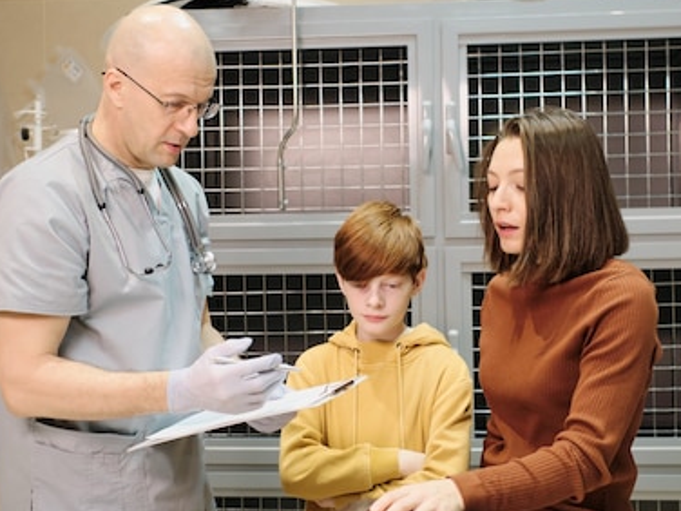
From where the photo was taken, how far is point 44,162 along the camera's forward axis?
186 centimetres

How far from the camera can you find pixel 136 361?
187cm

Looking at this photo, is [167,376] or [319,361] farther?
[319,361]

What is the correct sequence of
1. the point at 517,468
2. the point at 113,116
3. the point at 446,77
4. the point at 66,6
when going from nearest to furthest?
the point at 517,468
the point at 113,116
the point at 446,77
the point at 66,6

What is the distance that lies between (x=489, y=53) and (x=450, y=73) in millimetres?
135

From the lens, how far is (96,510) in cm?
185

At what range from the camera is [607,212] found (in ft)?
5.91

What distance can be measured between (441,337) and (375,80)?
32.7 inches

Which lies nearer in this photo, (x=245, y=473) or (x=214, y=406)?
(x=214, y=406)

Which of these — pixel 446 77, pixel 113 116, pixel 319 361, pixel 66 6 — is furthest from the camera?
pixel 66 6

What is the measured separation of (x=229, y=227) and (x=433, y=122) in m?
0.54

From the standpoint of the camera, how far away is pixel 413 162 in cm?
280

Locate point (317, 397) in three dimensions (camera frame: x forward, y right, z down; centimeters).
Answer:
(169, -3, 20)

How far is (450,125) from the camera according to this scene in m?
2.78

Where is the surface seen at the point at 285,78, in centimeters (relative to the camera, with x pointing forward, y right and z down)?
(290, -13, -42)

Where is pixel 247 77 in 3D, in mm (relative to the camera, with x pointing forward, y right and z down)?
(2902, -225, -430)

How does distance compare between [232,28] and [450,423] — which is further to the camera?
[232,28]

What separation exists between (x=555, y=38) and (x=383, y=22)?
15.6 inches

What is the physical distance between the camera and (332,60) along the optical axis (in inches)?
113

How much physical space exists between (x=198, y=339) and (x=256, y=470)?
2.95 ft

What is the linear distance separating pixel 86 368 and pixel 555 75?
1.55m

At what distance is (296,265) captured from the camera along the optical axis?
9.29ft

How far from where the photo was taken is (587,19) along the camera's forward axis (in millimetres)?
2758
